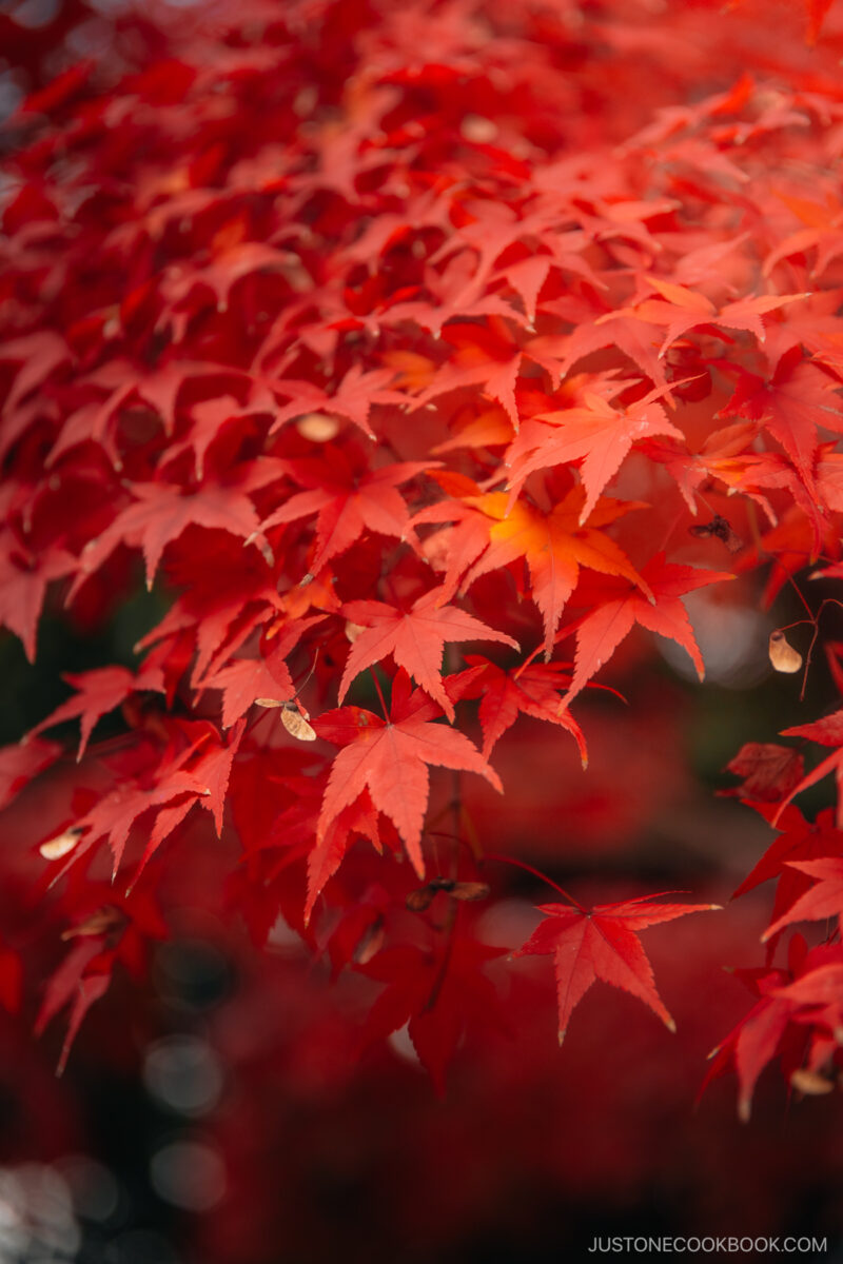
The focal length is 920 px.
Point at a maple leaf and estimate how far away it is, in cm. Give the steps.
Pixel: (177, 516)
Edges: (83, 556), (278, 475)
Size in pixels = √((278 - 83)² + (556 - 475)²) = 211 px
Actual size ≈ 6.3 cm
Distance from the camera = focal length × actual size / size in pixels = 920 × 6.3 / 211 = 27.5 cm
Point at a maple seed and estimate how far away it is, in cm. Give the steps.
Pixel: (446, 886)
Edges: (405, 900), (487, 886)
Size in pixels = √((487 - 405)² + (900 - 886)²) = 83 px
Actual size ≈ 2.3 cm
Distance from the camera = focal length × actual size / size in pixels = 920 × 2.3 / 83 = 25.5 cm
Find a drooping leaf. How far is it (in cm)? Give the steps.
Pixel: (602, 949)
Edges: (513, 954), (716, 906)
Size in pixels = √((716 - 513)² + (954 - 906)²) = 209 px
Actual size ≈ 5.2 cm
Distance from the camera = focal length × actual size / size in pixels = 920 × 5.2 / 209 = 22.9 cm
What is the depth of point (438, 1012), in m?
0.272
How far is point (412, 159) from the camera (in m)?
0.340
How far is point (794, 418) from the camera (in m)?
0.234
